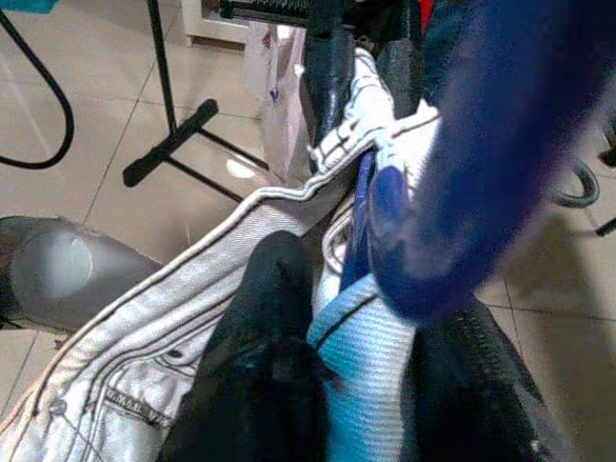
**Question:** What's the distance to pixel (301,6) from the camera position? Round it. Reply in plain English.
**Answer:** 16 cm or so.

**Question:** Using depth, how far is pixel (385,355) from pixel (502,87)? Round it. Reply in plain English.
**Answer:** They're about 4 cm apart.

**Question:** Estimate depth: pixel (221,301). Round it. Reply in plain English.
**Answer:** About 11 cm.

